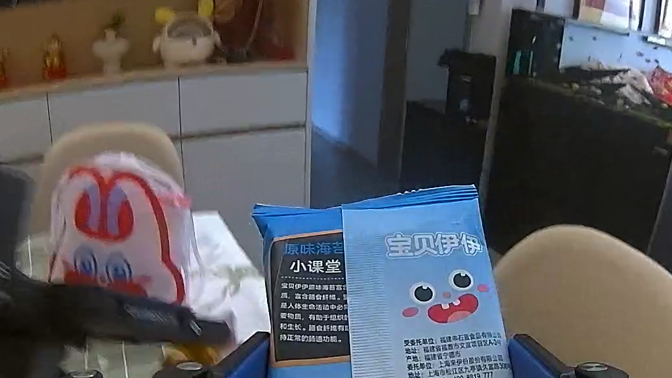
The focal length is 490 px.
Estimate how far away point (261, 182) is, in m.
1.556
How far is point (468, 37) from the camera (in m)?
2.350
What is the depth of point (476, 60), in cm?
221.3
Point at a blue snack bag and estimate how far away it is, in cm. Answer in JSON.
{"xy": [389, 373], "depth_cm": 12.5}
